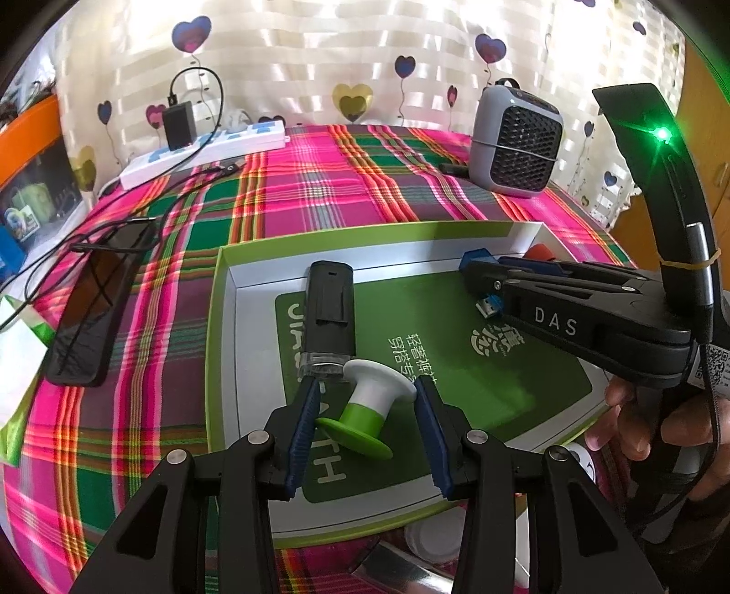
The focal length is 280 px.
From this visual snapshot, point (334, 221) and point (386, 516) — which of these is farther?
point (334, 221)

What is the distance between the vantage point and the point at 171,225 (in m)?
0.21

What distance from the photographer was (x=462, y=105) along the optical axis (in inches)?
16.17

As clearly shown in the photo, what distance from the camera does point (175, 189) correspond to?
0.25 m

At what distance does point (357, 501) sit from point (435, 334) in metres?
0.10

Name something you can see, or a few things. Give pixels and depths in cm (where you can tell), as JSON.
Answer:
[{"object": "black phone", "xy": [98, 311]}, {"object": "green-rimmed white box", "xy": [224, 347], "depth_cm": 12.2}, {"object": "white-and-green spool", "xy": [370, 402], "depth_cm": 10.2}]

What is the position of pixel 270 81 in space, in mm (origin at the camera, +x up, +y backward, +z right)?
(354, -310, -146)

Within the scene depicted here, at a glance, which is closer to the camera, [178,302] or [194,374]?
[194,374]

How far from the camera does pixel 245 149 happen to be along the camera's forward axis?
0.30 meters

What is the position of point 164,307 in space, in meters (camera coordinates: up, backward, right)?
(0.002, -0.152, -0.132)

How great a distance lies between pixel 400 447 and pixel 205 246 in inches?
7.60

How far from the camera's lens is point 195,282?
0.17m

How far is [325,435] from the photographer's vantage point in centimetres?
11.6

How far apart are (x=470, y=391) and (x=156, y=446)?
16.7cm

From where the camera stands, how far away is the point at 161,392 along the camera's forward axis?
11.9cm

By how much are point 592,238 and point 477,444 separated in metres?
0.35

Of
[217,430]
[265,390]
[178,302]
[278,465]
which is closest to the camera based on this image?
[278,465]

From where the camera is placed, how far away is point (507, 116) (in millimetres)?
208
